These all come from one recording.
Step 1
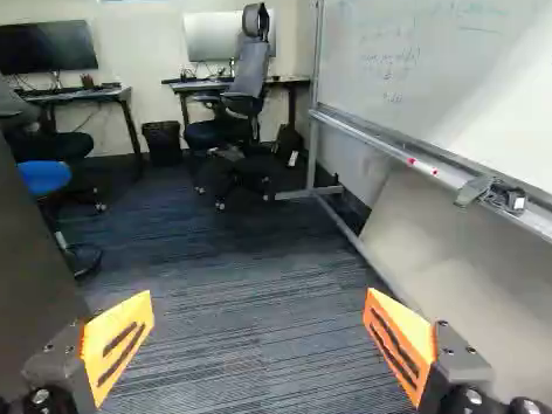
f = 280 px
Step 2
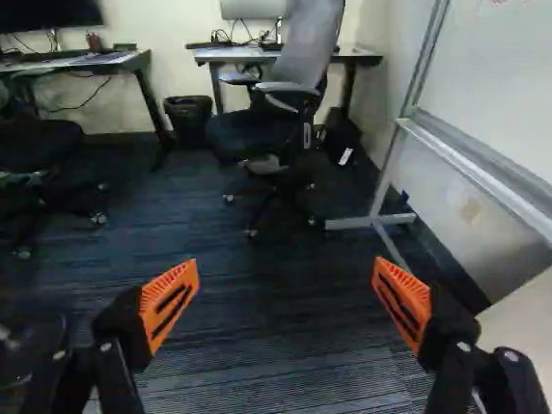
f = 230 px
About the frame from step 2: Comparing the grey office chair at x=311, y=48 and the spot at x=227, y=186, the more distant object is the spot at x=227, y=186.
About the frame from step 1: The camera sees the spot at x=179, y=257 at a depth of 1.54 m.
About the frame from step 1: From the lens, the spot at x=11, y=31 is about 2.14 m away.
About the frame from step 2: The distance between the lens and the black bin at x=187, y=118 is 1.94 m.
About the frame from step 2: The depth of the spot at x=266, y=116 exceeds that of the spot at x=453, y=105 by 0.55 m.
